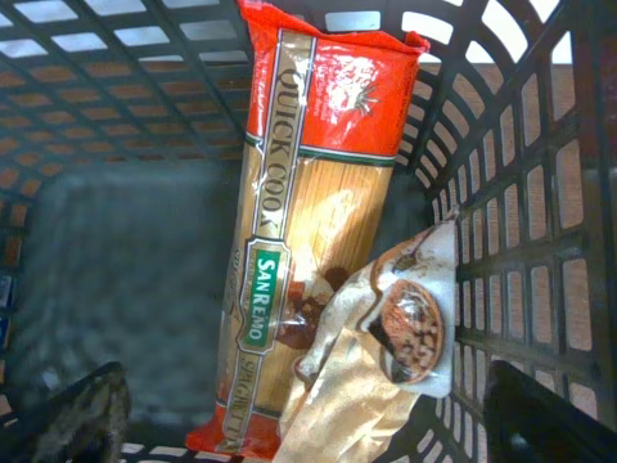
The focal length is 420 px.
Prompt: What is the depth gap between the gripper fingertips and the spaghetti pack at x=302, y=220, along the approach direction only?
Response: 12.2 centimetres

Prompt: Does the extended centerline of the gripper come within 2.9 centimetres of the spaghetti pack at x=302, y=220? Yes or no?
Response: Yes

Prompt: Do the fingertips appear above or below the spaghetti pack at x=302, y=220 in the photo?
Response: Below

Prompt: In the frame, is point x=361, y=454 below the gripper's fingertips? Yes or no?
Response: Yes

